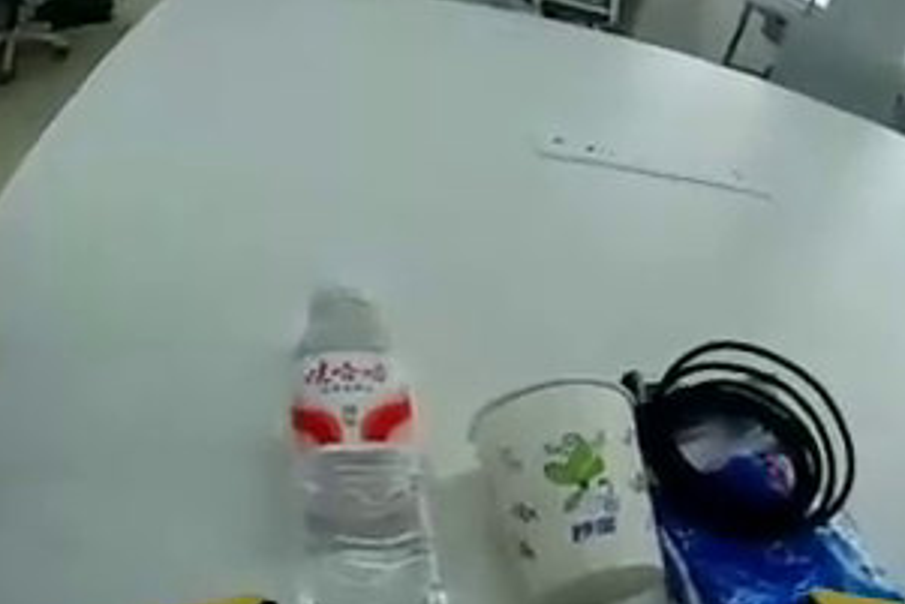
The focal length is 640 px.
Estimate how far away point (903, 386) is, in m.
0.463
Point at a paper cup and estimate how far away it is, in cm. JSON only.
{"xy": [557, 446], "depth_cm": 23.6}
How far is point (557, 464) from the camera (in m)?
0.233
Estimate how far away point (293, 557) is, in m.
0.225
